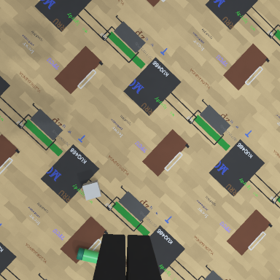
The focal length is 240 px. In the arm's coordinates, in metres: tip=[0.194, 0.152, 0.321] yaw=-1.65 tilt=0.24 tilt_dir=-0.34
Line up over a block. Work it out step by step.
Block: pixel (92, 190)
Where the gripper would land: (110, 164)
Error right in the picture ≈ -0.028 m
Error up in the picture ≈ -0.037 m
Picture right, in the arm's axes = (cos(yaw), sin(yaw)) = (cos(-1.65), sin(-1.65)) = (-0.079, -0.997)
Picture up, in the arm's axes = (-sin(yaw), cos(yaw)) = (0.997, -0.079)
Move = error right * picture right + error up * picture up = -0.028 * (-0.079, -0.997) + (-0.037) * (0.997, -0.079) = (-0.035, 0.031) m
New position = tip + move = (0.194, 0.152) + (-0.035, 0.031) = (0.159, 0.183) m
Distance to move = sqrt((-0.035)^2 + 0.031^2) = 0.047 m
Lined up to begin with (within 0.02 m)? 0.047 >= 0.02, so no
